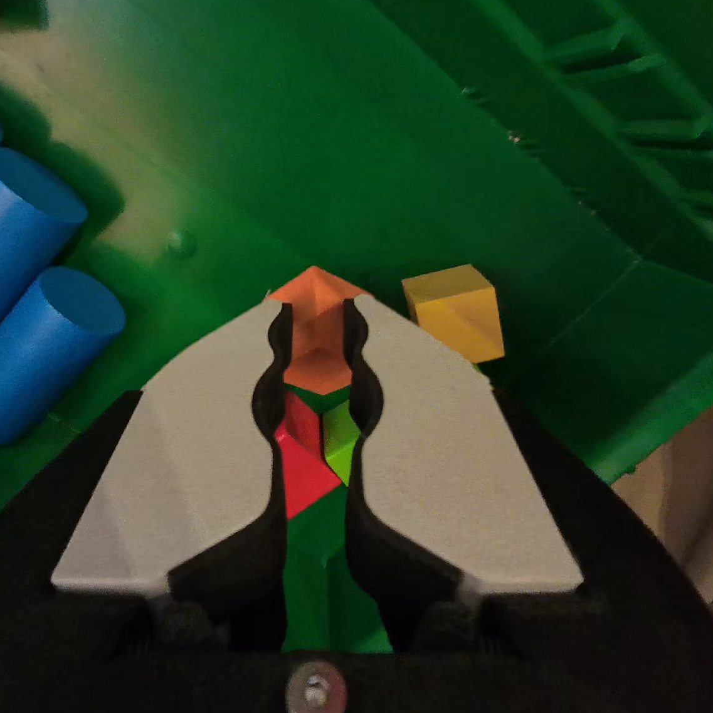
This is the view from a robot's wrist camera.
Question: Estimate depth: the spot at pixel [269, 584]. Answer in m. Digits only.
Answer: 0.078

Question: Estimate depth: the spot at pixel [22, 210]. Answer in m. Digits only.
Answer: 0.130

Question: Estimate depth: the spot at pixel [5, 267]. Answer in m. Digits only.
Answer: 0.138

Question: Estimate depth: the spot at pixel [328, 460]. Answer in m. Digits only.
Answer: 0.175

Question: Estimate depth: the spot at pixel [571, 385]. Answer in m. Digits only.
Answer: 0.181

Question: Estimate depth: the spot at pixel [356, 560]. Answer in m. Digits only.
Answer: 0.076

